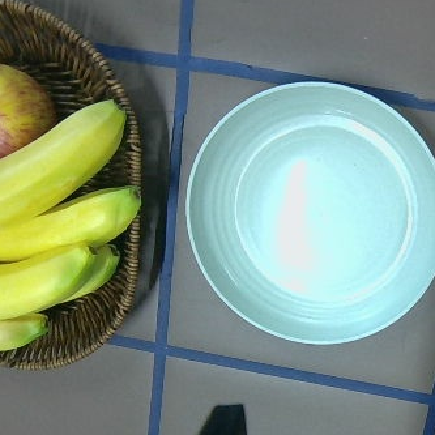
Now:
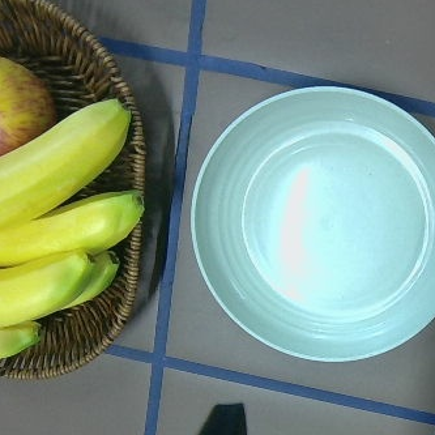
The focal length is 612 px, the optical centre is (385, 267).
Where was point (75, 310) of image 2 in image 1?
[79, 302]
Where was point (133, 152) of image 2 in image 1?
[130, 149]
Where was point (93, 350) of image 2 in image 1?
[98, 340]
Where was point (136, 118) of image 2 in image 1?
[131, 117]
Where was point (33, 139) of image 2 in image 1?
[35, 139]
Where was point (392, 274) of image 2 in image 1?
[379, 260]
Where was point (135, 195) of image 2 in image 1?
[132, 189]
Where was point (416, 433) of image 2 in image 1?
[408, 412]
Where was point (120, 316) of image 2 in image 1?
[122, 306]
